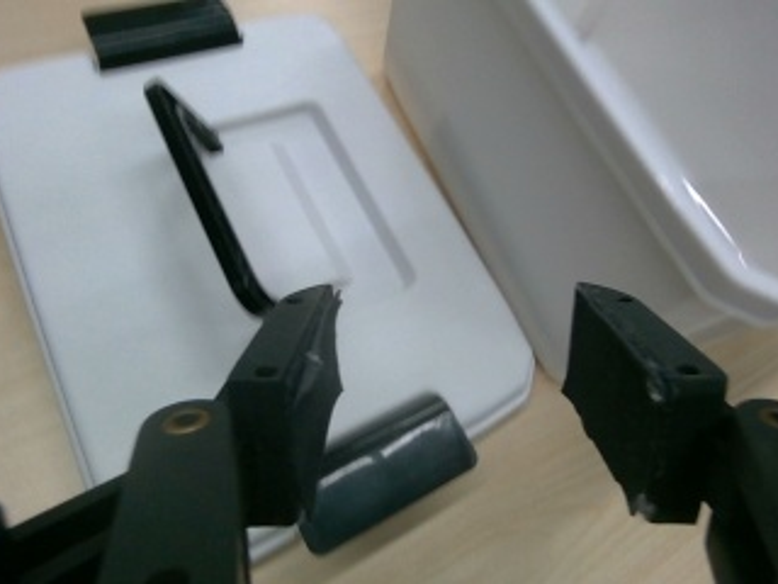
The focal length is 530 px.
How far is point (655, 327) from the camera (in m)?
0.084
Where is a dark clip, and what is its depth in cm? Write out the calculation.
Pixel: (385, 470)
Opposite edges: (353, 434), (398, 509)
Apparent span = sqrt((398 - 353)**2 + (509 - 434)**2) = 87 px
Real span ~ 3.1 cm
Depth = focal length * real span / apparent span = 530 * 3.1 / 87 = 18.9 cm
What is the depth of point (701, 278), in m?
0.150
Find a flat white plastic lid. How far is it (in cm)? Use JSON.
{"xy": [71, 205], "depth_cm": 23.5}
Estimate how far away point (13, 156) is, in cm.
23.7
